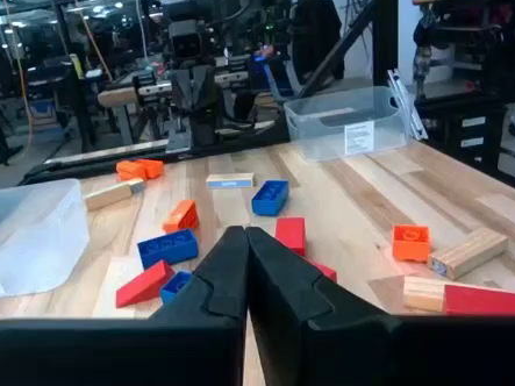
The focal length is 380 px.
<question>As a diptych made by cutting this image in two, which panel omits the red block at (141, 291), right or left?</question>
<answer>Right</answer>
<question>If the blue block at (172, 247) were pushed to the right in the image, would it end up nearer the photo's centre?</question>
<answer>Yes</answer>
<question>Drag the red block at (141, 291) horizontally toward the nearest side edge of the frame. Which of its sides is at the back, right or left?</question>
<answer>Right</answer>
